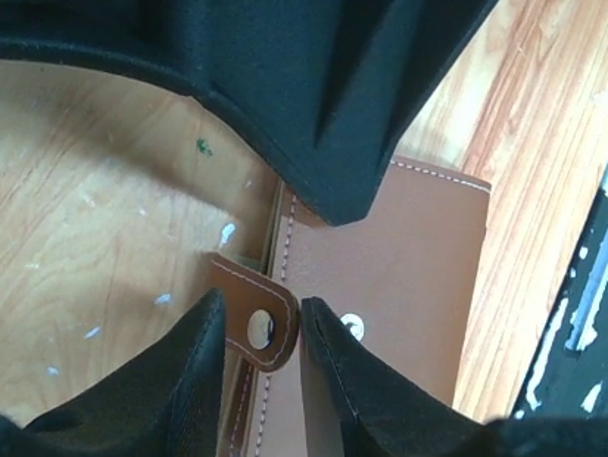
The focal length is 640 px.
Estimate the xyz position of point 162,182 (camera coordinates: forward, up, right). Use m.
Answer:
(0.174, 0.013, -0.039)

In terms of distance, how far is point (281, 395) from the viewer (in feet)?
0.537

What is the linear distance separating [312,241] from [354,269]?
1.5 cm

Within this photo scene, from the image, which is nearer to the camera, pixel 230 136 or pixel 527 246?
pixel 230 136

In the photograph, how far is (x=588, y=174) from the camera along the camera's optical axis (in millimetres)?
258

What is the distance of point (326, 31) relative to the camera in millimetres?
123

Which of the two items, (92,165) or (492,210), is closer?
(92,165)

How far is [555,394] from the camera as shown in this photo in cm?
26.0

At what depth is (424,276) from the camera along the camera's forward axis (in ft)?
0.638

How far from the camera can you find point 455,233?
0.200 meters

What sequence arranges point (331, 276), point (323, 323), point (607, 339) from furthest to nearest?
point (607, 339) > point (331, 276) > point (323, 323)

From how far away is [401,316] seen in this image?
7.51 inches

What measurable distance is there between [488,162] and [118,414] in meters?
0.185

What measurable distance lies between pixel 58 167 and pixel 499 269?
0.523ft

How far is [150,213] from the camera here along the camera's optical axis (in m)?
0.173

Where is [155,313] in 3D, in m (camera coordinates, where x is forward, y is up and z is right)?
(0.176, -0.024, -0.042)

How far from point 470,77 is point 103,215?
13.5 cm

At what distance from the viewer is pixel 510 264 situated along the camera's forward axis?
0.242 m

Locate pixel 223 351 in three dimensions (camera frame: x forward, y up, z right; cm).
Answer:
(13.1, -2.5, -1.7)

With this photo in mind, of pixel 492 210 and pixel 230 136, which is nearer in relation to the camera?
pixel 230 136

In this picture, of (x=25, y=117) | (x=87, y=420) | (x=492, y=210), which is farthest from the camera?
(x=492, y=210)

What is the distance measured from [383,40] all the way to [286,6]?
23mm

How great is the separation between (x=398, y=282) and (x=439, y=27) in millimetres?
82
